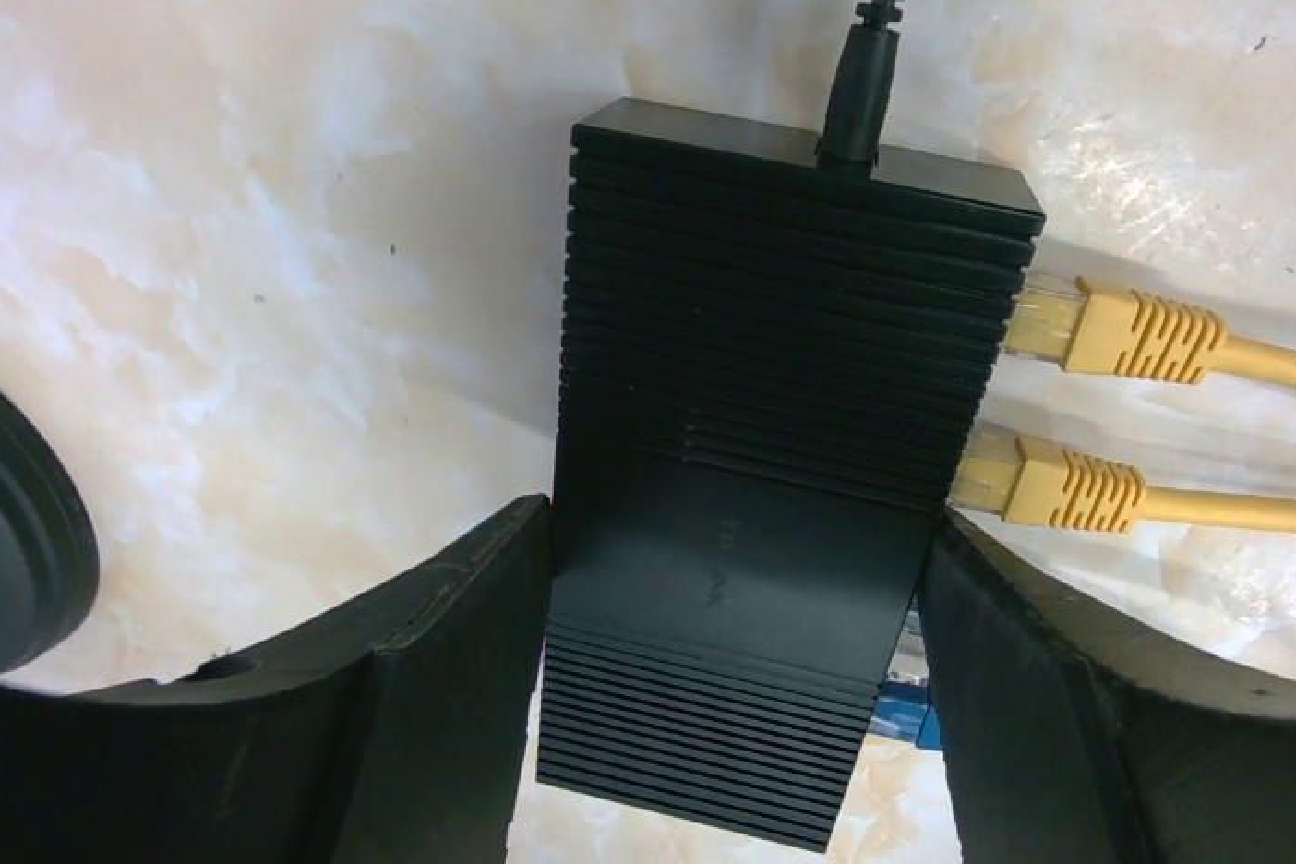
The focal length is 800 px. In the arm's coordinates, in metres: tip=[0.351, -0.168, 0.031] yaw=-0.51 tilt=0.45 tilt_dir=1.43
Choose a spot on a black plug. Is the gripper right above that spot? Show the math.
Black plug: pixel (863, 84)
Spot straight below the gripper: (731, 524)
Error right in the image ≈ 0.019 m
Error up in the image ≈ 0.077 m
Image right, in the arm's axes = (cos(yaw), sin(yaw)) = (cos(-0.51), sin(-0.51)) = (0.873, -0.488)
Image up, in the arm's axes = (-sin(yaw), cos(yaw)) = (0.488, 0.873)
Move = error right · image right + error up · image up = 0.019 · (0.873, -0.488) + 0.077 · (0.488, 0.873) = (0.054, 0.058) m
Goal = tip + move = (0.351, -0.168) + (0.054, 0.058) = (0.405, -0.110) m
Distance to move = √(0.054² + 0.058²) = 0.079 m
Lined up (within 0.02 m)? 0.079 ≥ 0.02, so no
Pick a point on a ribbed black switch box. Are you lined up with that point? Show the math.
Ribbed black switch box: pixel (791, 290)
Spot straight below the gripper: (731, 524)
Error right in the image ≈ 0.010 m
Error up in the image ≈ 0.049 m
Image right, in the arm's axes = (cos(yaw), sin(yaw)) = (cos(-0.51), sin(-0.51)) = (0.873, -0.488)
Image up, in the arm's axes = (-sin(yaw), cos(yaw)) = (0.488, 0.873)
Move = error right · image right + error up · image up = 0.010 · (0.873, -0.488) + 0.049 · (0.488, 0.873) = (0.033, 0.038) m
Goal = tip + move = (0.351, -0.168) + (0.033, 0.038) = (0.384, -0.130) m
Distance to move = √(0.033² + 0.038²) = 0.050 m
Lined up (within 0.02 m)? 0.050 ≥ 0.02, so no
